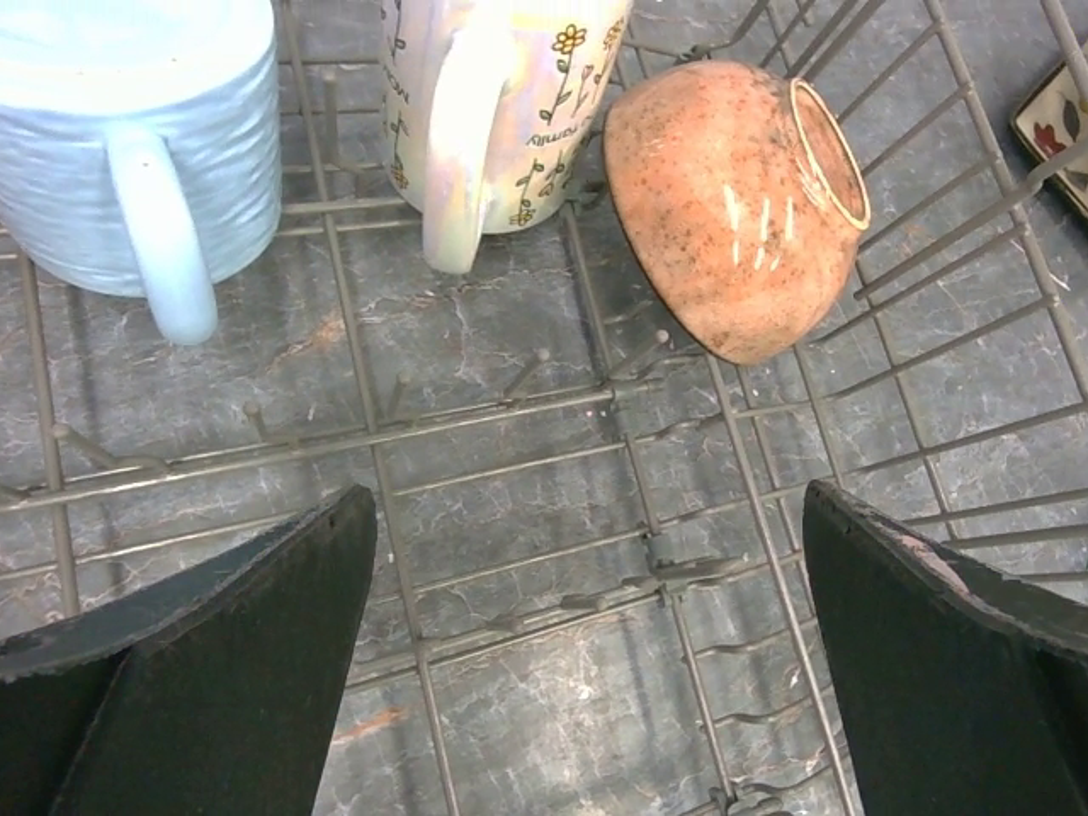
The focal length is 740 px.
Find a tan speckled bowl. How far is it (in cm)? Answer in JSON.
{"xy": [736, 186], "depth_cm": 26.0}
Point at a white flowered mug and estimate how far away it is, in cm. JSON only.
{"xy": [497, 63], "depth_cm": 22.4}
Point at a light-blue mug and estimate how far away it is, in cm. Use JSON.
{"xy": [96, 101], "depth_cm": 19.3}
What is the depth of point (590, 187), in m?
0.348
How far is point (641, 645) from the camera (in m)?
0.346
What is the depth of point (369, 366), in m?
0.334
